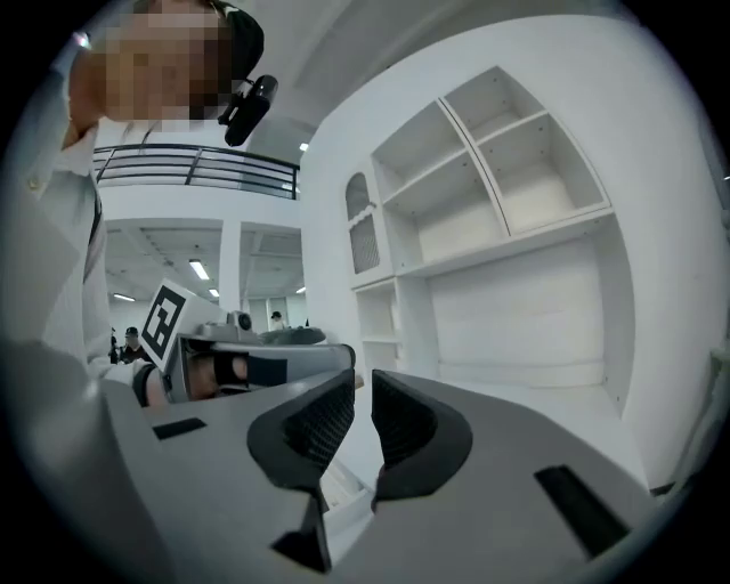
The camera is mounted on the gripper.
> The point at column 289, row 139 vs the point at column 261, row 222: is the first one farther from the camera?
yes
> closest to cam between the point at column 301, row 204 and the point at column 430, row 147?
The point at column 430, row 147, I think.
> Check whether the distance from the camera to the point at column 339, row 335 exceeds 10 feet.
no
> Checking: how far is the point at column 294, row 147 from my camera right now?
Somewhere near 8.5 feet.
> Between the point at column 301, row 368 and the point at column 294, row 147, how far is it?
They're about 12.9 feet apart.
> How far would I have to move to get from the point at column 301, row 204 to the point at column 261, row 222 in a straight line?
That's roughly 2.1 feet.
